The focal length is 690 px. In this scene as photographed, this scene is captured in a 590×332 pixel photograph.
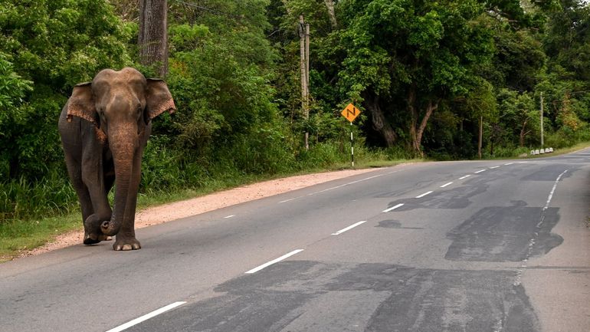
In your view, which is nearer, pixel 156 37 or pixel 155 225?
pixel 155 225

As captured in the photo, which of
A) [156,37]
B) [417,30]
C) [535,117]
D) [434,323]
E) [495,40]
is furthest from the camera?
[535,117]

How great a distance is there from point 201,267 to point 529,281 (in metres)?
4.36

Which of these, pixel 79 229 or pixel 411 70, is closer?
pixel 79 229

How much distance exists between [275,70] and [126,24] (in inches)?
700

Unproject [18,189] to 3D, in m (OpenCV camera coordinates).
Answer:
(-6.72, 0.58, 16.89)

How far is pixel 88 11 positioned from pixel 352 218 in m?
9.58

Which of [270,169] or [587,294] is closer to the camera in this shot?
[587,294]

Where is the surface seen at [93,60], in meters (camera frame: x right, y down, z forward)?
(-5.13, -2.68, 17.70)

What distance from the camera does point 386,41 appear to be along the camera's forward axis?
45281 mm

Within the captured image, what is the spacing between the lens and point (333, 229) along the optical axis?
1366 centimetres

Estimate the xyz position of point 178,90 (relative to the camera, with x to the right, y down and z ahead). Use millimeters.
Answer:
(-4145, -2681, 24781)

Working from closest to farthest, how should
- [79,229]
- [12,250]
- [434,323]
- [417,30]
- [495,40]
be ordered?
[434,323]
[12,250]
[79,229]
[417,30]
[495,40]

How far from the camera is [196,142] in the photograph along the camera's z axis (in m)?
25.0

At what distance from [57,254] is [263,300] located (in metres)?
4.89

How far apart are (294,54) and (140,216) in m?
30.3

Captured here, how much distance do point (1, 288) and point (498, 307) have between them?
582 cm

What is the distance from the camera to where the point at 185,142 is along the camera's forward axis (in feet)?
81.1

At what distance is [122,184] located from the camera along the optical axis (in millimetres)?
10562

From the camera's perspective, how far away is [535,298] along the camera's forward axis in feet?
25.8

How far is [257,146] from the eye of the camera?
29078 mm

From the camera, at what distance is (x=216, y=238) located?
41.6 ft

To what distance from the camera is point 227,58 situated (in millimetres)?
25953
